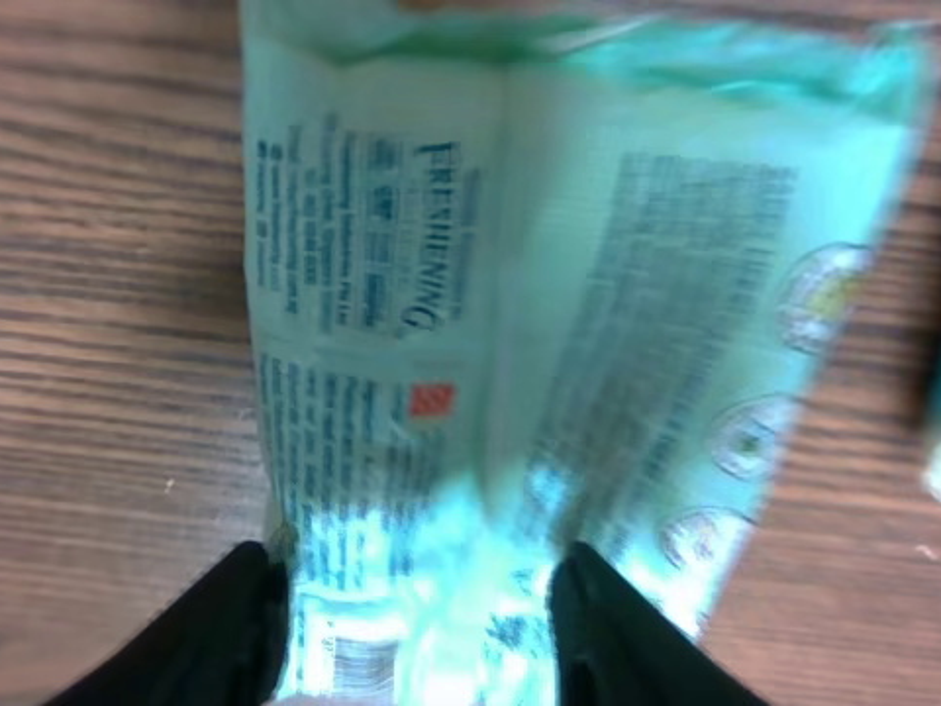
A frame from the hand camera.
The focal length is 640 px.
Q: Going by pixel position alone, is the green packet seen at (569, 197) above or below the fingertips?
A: The green packet seen at (569, 197) appears above the fingertips in the camera image.
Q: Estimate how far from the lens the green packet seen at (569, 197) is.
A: About 73mm.
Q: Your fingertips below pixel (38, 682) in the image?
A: No.
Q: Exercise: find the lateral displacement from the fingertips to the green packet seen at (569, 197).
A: 20mm to the right, more or less.
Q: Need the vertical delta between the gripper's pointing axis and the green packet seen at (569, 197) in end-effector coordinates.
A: Around 56mm up, I think.
